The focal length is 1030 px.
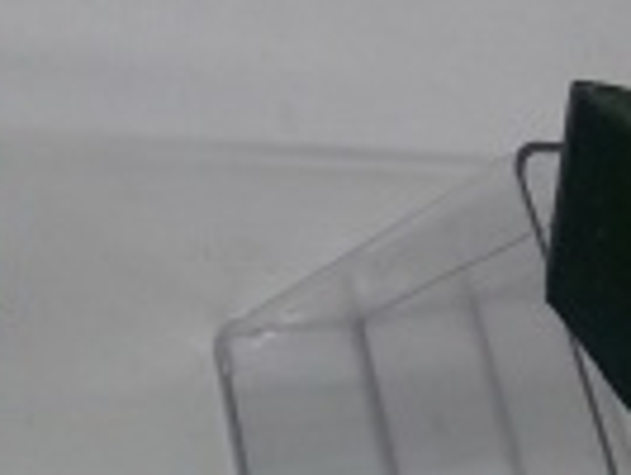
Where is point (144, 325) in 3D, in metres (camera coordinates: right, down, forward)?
(-0.040, 0.020, 0.236)

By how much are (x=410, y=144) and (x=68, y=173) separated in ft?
0.352

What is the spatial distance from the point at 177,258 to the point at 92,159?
3.1 cm

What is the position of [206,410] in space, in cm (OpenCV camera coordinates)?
(-2.5, 3.9, 23.7)

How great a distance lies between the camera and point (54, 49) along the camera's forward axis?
247 millimetres

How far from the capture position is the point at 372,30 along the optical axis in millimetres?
311

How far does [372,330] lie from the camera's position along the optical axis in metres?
0.207

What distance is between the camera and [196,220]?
0.253 metres

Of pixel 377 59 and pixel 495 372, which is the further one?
pixel 377 59

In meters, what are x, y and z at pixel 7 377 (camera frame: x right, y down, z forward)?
(-0.065, 0.029, 0.213)

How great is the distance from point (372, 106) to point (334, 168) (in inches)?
1.07

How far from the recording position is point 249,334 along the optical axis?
9.55 inches

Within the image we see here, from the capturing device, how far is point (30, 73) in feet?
0.791

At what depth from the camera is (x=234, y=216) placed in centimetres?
26.0

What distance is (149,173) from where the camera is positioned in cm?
25.0

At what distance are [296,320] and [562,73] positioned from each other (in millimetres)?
165

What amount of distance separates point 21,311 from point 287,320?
58 mm

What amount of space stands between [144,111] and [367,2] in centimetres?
9.3

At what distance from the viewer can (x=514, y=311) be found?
6.78 inches
